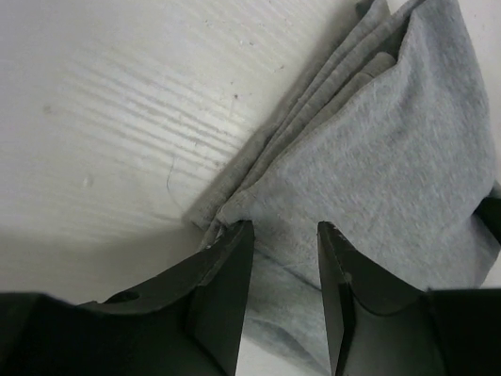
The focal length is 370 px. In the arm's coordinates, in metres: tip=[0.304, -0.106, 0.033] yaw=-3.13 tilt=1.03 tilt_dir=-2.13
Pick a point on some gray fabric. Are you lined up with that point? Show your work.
Gray fabric: pixel (381, 150)
Spot straight below the gripper: (267, 226)
Gap right in the picture ≈ 0.065 m
Gap up in the picture ≈ 0.033 m
Picture right, in the arm's axes = (cos(yaw), sin(yaw)) = (cos(-3.13), sin(-3.13)) = (-1.000, -0.012)
Picture up, in the arm's axes = (-sin(yaw), cos(yaw)) = (0.012, -1.000)
Move = gap right × picture right + gap up × picture up = 0.065 × (-1.000, -0.012) + 0.033 × (0.012, -1.000) = (-0.065, -0.034) m
Goal = tip + move = (0.304, -0.106) + (-0.065, -0.034) = (0.239, -0.140) m
Distance to move = √((-0.065)² + (-0.034)²) = 0.073 m
Lined up (within 0.02 m)? 0.073 ≥ 0.02, so no
